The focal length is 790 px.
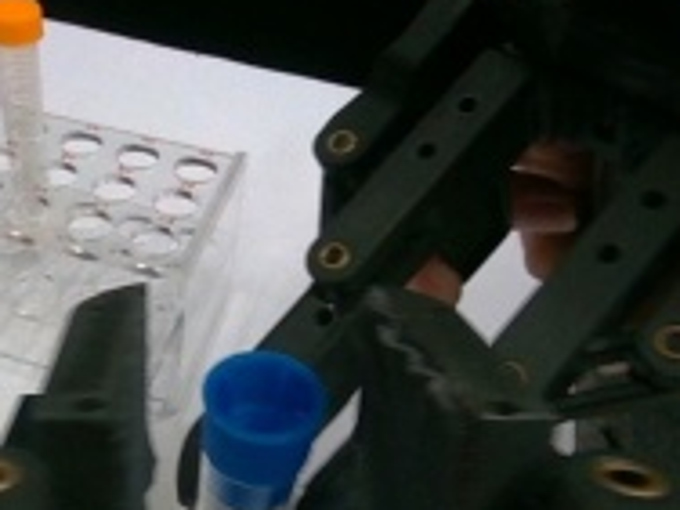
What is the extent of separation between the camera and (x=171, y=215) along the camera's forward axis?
28.3cm

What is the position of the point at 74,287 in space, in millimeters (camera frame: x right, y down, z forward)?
(-97, 11, 275)

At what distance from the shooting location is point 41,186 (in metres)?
0.284

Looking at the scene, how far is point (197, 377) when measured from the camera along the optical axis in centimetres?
31.2

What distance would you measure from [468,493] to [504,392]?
10mm

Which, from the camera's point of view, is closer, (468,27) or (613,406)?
(613,406)

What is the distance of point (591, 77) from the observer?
14.3 centimetres

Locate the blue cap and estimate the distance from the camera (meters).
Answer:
[258, 421], 0.108 meters

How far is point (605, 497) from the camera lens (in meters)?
0.070

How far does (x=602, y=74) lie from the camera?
14.0 centimetres

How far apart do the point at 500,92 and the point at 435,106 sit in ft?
0.035

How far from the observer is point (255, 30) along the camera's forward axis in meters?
0.980

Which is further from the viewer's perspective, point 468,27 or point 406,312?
point 468,27

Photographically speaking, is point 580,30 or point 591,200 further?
point 591,200

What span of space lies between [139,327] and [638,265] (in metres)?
0.072

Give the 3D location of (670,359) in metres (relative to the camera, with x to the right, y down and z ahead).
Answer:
(0.044, 0.015, 0.117)

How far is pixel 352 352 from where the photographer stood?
0.444 feet

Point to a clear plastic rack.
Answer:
(142,179)

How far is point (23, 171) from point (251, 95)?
0.227 metres
